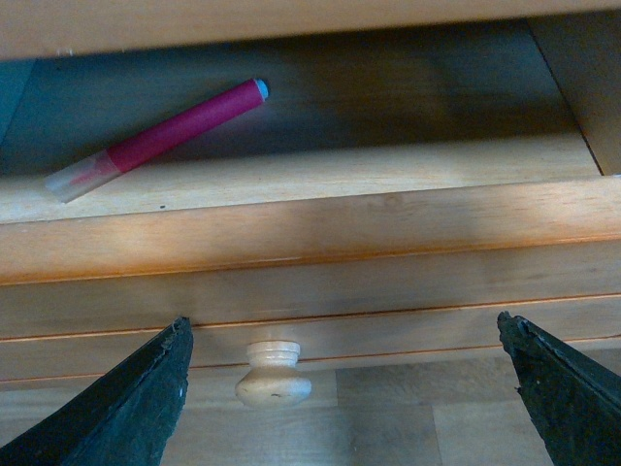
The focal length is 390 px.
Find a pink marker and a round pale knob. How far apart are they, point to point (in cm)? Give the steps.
Pink marker: pixel (160, 139), depth ≈ 20.4 cm
Round pale knob: pixel (274, 373), depth ≈ 11.5 cm
Difference in the image plane ≈ 11.5 cm
Depth difference = 20.4 − 11.5 = 8.9 cm
Straight-line distance = √(difference in the image plane² + depth difference²) = √(11.5² + 8.9²) = 14.5 cm
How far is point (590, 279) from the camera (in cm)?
9.3
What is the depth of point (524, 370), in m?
0.090
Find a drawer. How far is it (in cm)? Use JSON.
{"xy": [310, 234], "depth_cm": 7.5}
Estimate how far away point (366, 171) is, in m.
0.197
